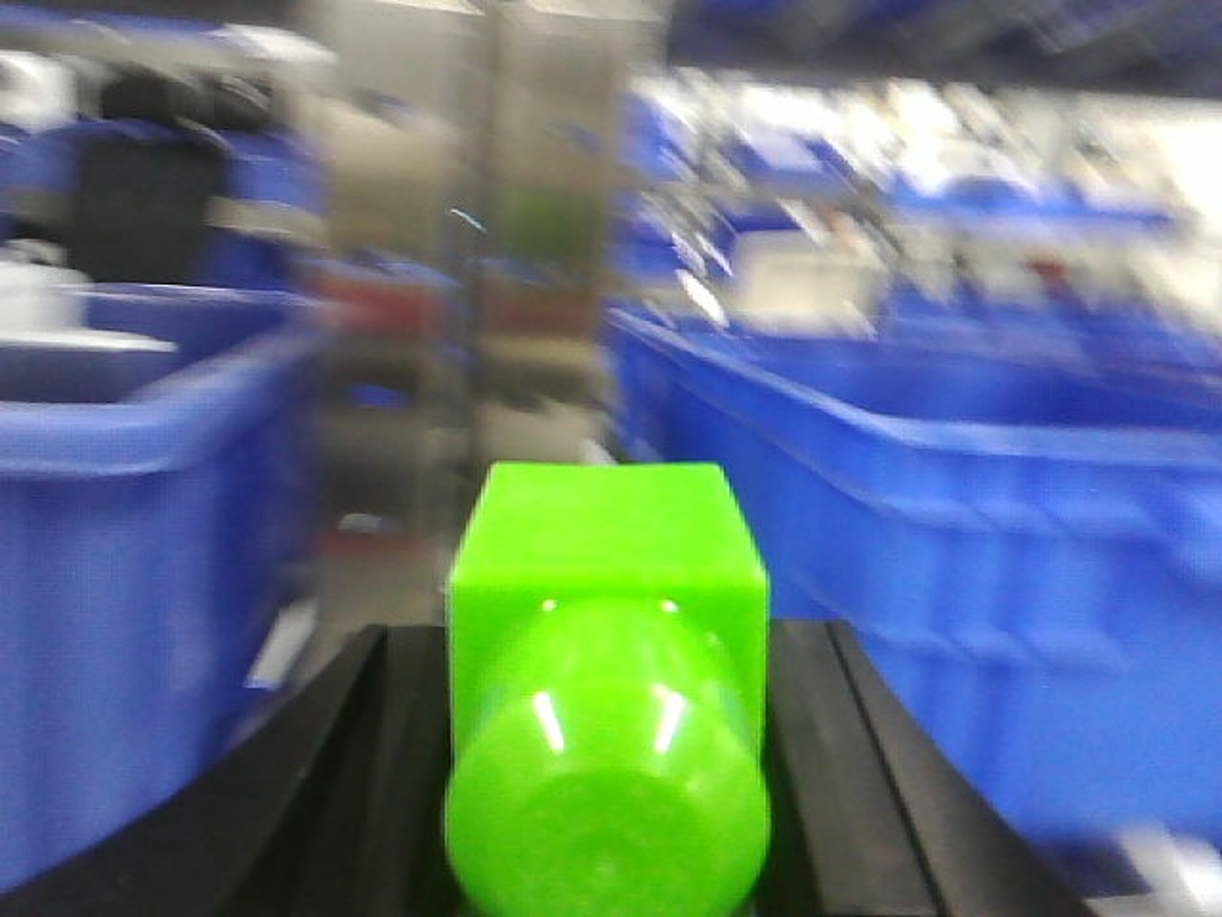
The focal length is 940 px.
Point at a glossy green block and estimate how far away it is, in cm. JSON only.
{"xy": [608, 587], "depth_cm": 9.0}
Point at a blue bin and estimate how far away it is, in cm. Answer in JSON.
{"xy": [159, 469], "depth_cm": 24.6}
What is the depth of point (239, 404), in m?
0.302
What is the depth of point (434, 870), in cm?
8.5
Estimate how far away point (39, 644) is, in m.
0.247
